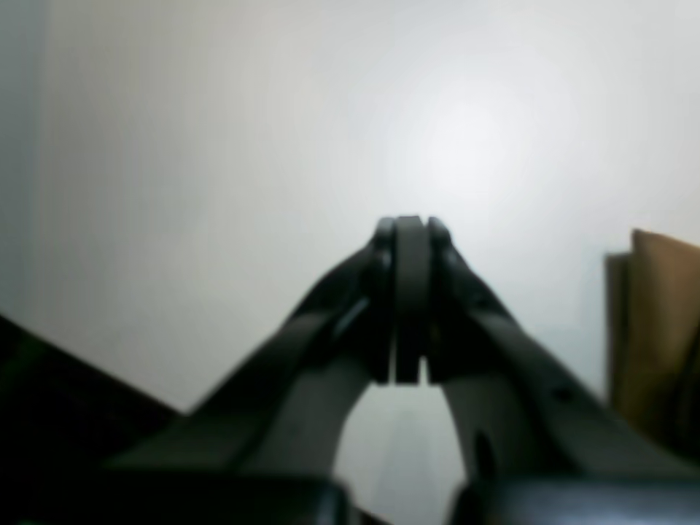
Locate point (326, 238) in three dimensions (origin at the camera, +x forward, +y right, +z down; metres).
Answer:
(0.182, -0.010, -0.011)

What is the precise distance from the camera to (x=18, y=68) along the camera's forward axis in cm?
19.8

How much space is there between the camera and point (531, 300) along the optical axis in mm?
177

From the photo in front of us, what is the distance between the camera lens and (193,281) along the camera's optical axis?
0.175 metres

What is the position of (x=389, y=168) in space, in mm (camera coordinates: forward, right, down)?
(192, 19, -46)

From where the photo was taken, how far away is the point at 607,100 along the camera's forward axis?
0.673ft

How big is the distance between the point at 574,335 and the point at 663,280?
4.5 centimetres

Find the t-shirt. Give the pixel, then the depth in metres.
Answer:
[678,329], 0.151 metres

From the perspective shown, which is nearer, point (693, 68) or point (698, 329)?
point (698, 329)

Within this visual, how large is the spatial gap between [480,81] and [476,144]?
0.126 ft

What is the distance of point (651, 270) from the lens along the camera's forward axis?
16.1 centimetres

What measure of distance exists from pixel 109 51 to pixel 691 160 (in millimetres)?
304

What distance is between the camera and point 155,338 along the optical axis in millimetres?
169

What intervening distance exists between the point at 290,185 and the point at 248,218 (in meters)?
0.024

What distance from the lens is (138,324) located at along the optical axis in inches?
6.69

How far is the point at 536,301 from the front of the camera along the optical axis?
6.98 inches
